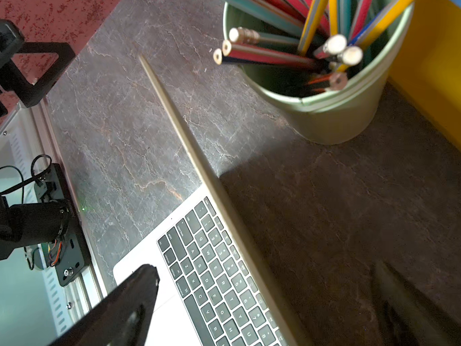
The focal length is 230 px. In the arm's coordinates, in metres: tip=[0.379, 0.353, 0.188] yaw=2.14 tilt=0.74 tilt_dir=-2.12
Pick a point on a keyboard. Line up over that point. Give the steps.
Keyboard: pixel (231, 318)
Where the gripper would land: (317, 225)
Gap right in the image ≈ -0.103 m
Gap up in the image ≈ -0.104 m
Image right, in the arm's axes = (cos(yaw), sin(yaw)) = (cos(2.14), sin(2.14)) = (-0.539, 0.842)
Image up, in the arm's axes = (-sin(yaw), cos(yaw)) = (-0.842, -0.539)
Move = gap right × image right + gap up × image up = -0.103 × (-0.539, 0.842) + (-0.104) × (-0.842, -0.539) = (0.143, -0.031) m
Target = tip + move = (0.379, 0.353) + (0.143, -0.031) = (0.522, 0.322) m
Length of the move = √(0.143² + (-0.031)²) = 0.146 m
Already lined up (within 0.02 m)? 0.146 ≥ 0.02, so no
